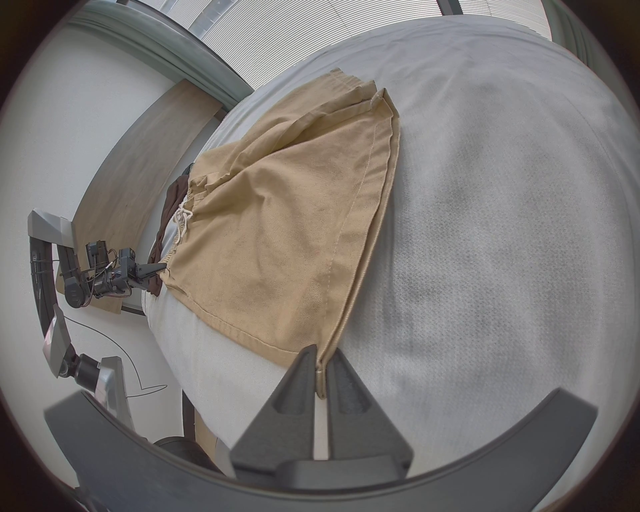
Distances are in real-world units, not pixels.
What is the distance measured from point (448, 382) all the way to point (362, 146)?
0.182m

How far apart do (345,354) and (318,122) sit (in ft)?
0.747

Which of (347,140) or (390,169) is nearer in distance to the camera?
(390,169)

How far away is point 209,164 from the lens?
31.3 cm

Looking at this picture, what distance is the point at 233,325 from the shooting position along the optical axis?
0.512ft

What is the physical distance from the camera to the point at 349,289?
0.092 meters

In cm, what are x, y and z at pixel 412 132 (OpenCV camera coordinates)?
(7.9, -10.5, 11.5)

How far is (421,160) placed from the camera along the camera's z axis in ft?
0.345

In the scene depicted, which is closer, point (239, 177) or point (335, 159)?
point (335, 159)

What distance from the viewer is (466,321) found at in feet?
0.219

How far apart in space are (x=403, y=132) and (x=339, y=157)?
0.062 m

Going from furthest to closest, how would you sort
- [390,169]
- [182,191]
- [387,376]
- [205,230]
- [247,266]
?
[182,191] > [205,230] > [247,266] > [390,169] > [387,376]

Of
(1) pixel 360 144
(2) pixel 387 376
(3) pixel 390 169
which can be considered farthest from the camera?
(1) pixel 360 144

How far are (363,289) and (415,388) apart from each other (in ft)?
0.207

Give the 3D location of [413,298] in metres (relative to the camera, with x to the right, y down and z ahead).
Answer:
(0.051, 0.023, 0.085)

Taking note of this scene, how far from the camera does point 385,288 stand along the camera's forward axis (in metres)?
0.096

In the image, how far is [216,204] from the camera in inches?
9.40

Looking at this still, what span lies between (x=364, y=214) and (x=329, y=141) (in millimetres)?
108

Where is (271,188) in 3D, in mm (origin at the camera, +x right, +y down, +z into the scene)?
(-51, -73, 173)

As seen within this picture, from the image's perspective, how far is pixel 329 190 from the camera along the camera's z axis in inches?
5.62

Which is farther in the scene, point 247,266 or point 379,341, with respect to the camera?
point 247,266

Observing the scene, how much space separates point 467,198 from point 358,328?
103 mm

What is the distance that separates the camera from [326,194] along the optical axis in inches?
5.61
